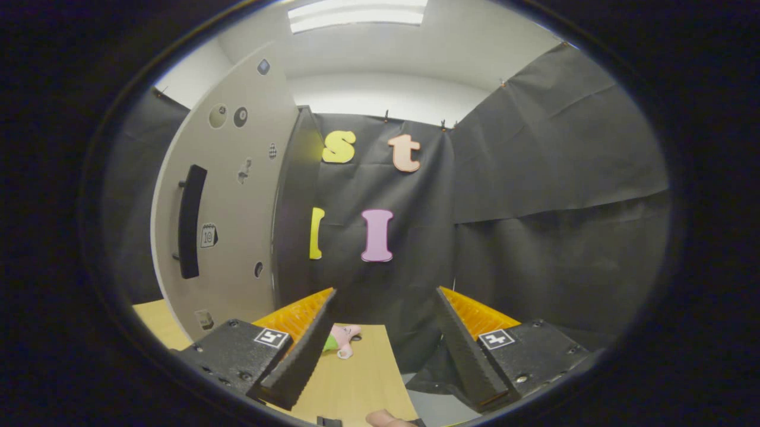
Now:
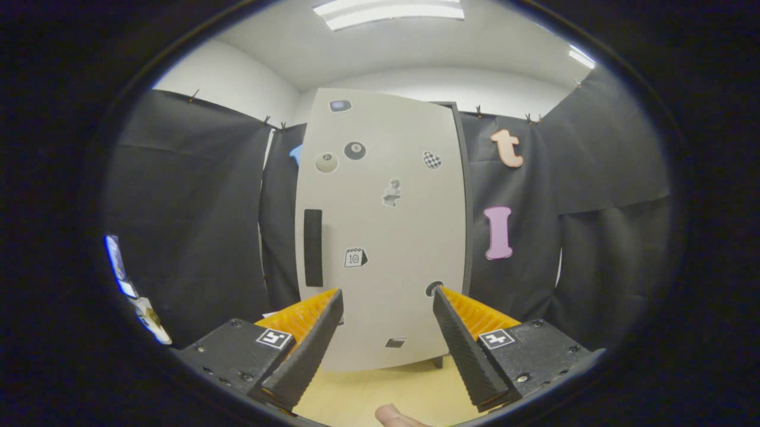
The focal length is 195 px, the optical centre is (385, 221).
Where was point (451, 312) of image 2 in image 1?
on the gripper
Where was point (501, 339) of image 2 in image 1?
on the gripper
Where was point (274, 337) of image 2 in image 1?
on the gripper
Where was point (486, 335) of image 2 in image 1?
on the gripper
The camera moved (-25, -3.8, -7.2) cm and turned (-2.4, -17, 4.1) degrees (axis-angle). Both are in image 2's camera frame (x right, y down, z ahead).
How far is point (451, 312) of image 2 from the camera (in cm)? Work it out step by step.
Same point in image 1: it moves with the camera, so can't triangulate
Depth ≈ 11.0 cm
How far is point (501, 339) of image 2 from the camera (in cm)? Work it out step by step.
Same point in image 1: it moves with the camera, so can't triangulate
Depth ≈ 6.3 cm
